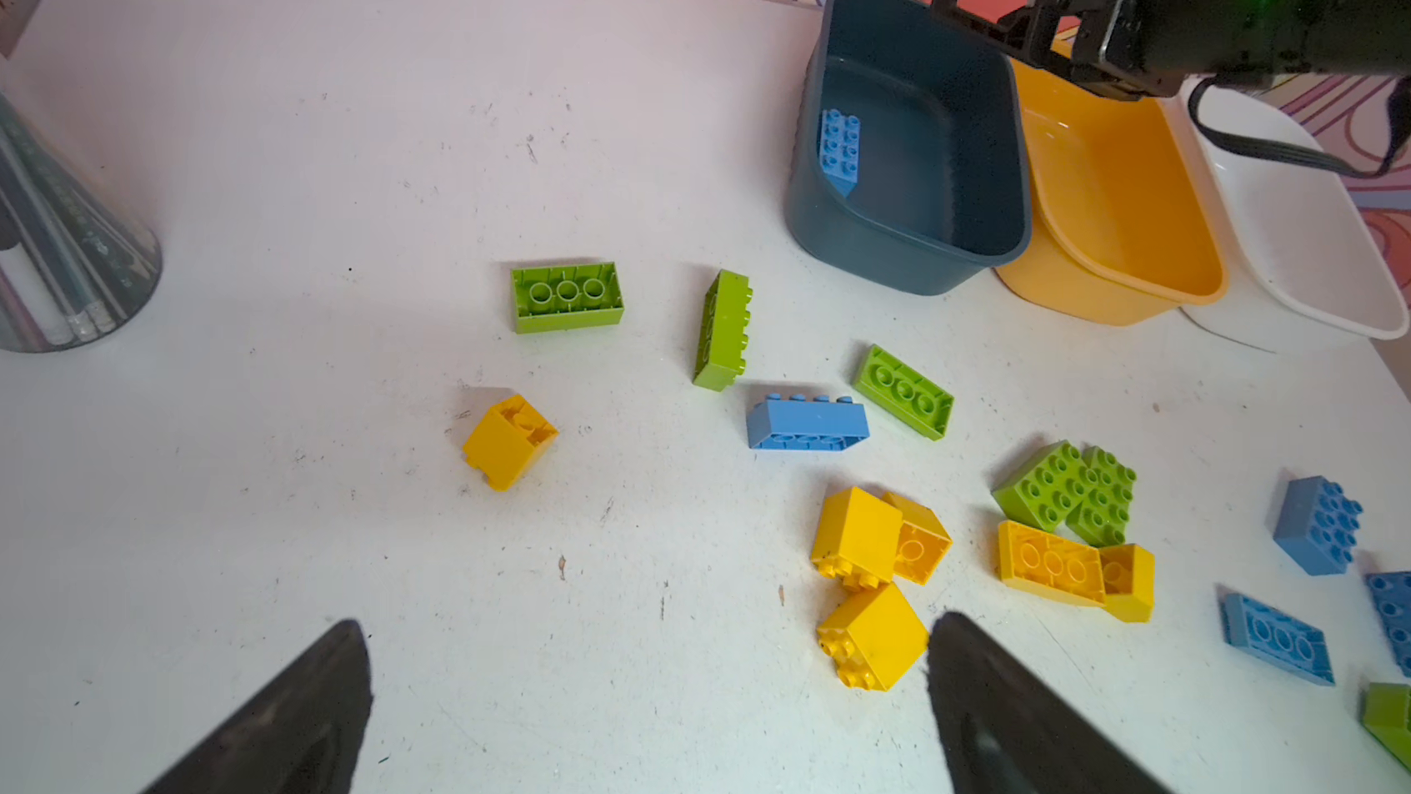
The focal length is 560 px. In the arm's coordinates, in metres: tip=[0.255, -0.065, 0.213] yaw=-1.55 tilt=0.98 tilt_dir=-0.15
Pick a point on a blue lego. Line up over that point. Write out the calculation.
Blue lego: pixel (800, 423)
Going straight down, the gripper lands at: (532, 659)
Error right in the image ~ 0.139 m
Error up in the image ~ 0.111 m
Image right, in the arm's axes = (cos(yaw), sin(yaw)) = (cos(-1.55), sin(-1.55)) = (0.021, -1.000)
Image up, in the arm's axes = (-sin(yaw), cos(yaw)) = (1.000, 0.021)
Move = error right * image right + error up * image up = 0.139 * (0.021, -1.000) + 0.111 * (1.000, 0.021) = (0.114, -0.137) m
Goal = tip + move = (0.255, -0.065) + (0.114, -0.137) = (0.369, -0.202) m
Distance to move = sqrt(0.114**2 + (-0.137)**2) = 0.178 m
Lined up to begin with (within 0.02 m)? 0.178 >= 0.02, so no
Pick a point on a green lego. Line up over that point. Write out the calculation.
Green lego: pixel (906, 395)
Going straight down, the gripper lands at: (532, 659)
Error right in the image ~ 0.234 m
Error up in the image ~ 0.144 m
Image right, in the arm's axes = (cos(yaw), sin(yaw)) = (cos(-1.55), sin(-1.55)) = (0.021, -1.000)
Image up, in the arm's axes = (-sin(yaw), cos(yaw)) = (1.000, 0.021)
Move = error right * image right + error up * image up = 0.234 * (0.021, -1.000) + 0.144 * (1.000, 0.021) = (0.149, -0.231) m
Goal = tip + move = (0.255, -0.065) + (0.149, -0.231) = (0.404, -0.296) m
Distance to move = sqrt(0.149**2 + (-0.231)**2) = 0.275 m
Lined up to begin with (within 0.02 m)? 0.275 >= 0.02, so no
